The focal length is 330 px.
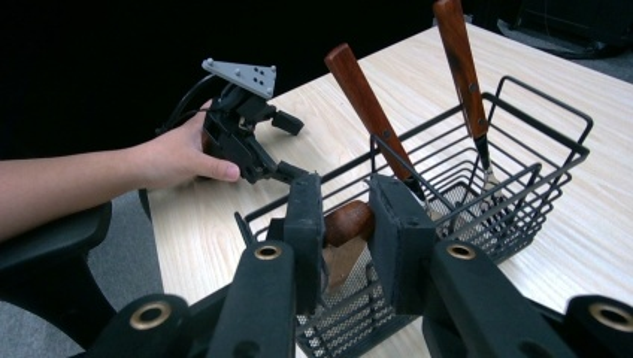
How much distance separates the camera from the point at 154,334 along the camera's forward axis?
0.171ft

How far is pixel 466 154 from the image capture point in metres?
0.375

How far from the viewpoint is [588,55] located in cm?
138.1

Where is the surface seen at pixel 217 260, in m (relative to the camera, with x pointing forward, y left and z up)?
(0.344, 0.105, -0.087)

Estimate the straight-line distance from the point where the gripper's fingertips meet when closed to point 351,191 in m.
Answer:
0.265

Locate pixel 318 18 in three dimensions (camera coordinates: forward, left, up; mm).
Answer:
(982, -9, 486)

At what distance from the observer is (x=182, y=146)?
1.165 ft

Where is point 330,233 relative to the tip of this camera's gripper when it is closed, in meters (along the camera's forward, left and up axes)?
(-0.018, 0.005, -0.009)

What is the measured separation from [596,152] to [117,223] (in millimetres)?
1534

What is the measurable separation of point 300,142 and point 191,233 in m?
0.182

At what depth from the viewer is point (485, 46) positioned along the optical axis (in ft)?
1.692

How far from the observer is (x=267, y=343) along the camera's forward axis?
47mm

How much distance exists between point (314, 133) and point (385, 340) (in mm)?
281

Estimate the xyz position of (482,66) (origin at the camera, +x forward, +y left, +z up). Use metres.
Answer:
(0.483, -0.250, 0.168)

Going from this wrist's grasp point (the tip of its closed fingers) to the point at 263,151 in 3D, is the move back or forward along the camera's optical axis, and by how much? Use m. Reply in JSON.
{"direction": "forward", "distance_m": 0.239}

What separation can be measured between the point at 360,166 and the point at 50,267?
1.163 ft

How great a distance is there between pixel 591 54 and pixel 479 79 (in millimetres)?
1372

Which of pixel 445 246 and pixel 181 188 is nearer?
pixel 445 246

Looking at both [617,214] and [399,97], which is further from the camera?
[399,97]

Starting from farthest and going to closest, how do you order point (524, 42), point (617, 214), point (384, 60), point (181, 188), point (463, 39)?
point (524, 42) → point (384, 60) → point (181, 188) → point (617, 214) → point (463, 39)

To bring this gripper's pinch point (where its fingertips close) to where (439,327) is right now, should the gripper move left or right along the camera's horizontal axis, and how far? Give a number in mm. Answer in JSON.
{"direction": "right", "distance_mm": 19}

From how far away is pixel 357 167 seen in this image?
1.307 feet

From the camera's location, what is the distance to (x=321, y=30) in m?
1.009

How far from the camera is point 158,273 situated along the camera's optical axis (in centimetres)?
114.3

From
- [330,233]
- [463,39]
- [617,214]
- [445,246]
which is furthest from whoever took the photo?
[617,214]

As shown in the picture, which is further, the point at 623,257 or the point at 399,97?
the point at 399,97

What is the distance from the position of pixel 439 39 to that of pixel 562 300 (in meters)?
0.454
